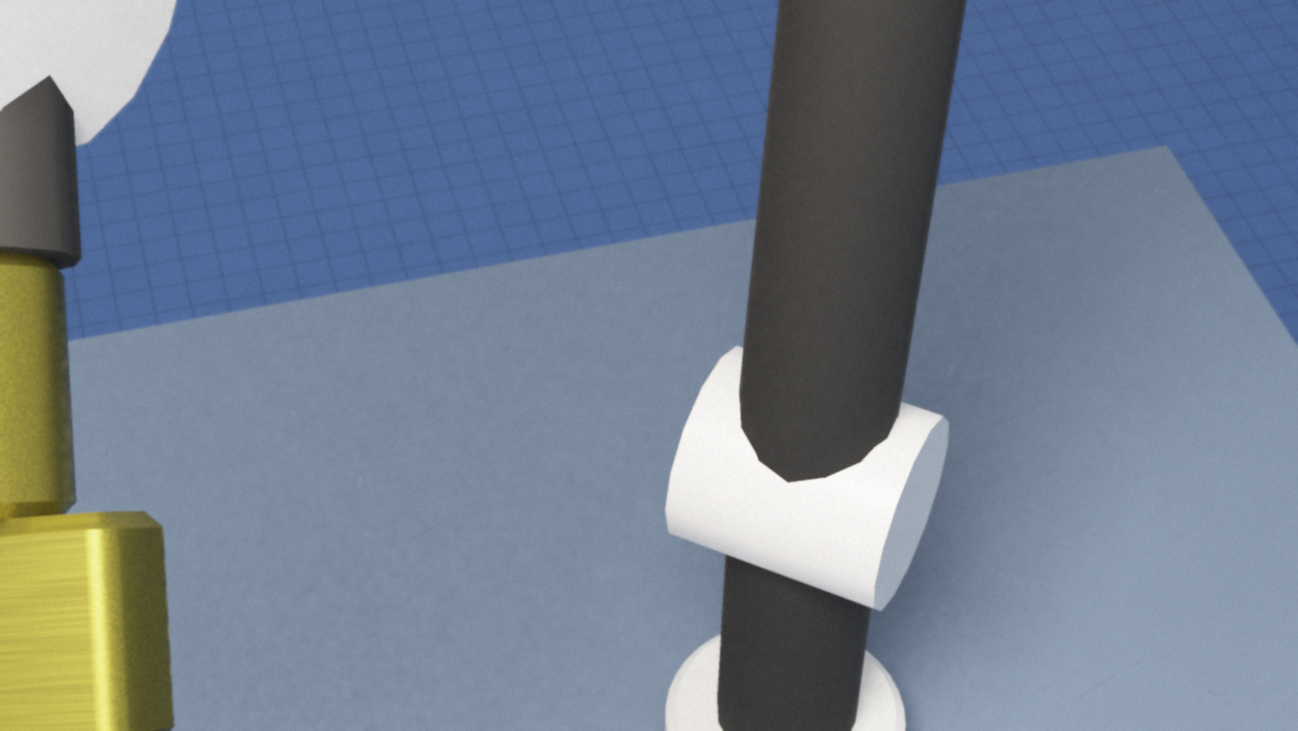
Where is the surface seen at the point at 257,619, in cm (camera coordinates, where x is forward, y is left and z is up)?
(105.7, 17.1, -11.1)

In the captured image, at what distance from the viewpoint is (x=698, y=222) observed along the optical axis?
2.403 meters

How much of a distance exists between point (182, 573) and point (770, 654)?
0.980 feet

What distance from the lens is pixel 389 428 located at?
113.7 centimetres

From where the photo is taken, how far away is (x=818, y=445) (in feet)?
2.737

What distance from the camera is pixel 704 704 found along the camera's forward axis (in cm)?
98.6

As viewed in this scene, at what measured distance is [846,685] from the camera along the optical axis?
941mm

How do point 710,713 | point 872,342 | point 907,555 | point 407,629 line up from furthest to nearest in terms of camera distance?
1. point 407,629
2. point 710,713
3. point 907,555
4. point 872,342

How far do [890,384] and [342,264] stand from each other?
157.3 centimetres

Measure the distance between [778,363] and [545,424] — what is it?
1.104ft

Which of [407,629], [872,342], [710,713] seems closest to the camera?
[872,342]

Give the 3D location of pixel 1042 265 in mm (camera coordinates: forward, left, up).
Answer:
(1223, -199, 50)

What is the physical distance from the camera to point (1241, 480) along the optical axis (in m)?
1.123

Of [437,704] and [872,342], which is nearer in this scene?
[872,342]

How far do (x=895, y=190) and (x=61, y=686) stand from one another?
0.379 m

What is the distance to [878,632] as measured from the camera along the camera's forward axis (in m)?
1.058

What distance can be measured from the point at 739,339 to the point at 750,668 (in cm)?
28.3

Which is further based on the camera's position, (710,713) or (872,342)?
(710,713)

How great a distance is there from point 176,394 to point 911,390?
0.350m

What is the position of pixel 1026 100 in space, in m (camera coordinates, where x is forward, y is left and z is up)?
(2.544, -0.397, 0.278)

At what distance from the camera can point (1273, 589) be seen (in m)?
1.078

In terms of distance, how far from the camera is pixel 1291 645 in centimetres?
105.7
